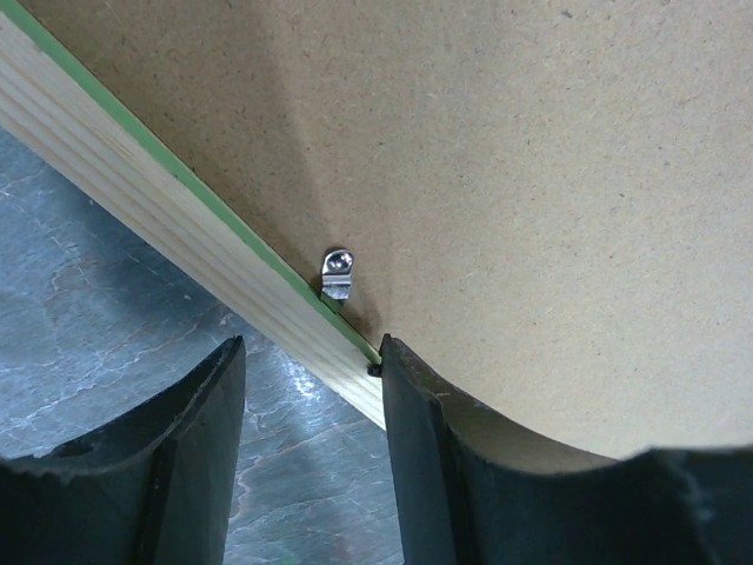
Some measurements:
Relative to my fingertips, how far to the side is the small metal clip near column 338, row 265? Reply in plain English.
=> 0.7 centimeters to the right, roughly.
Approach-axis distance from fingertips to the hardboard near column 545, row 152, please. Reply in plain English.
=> Approximately 2.3 centimeters.
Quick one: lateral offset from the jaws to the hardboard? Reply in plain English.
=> From here, 5.7 centimeters to the right.
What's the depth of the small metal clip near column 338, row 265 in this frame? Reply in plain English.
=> I'd estimate 13.2 centimeters.
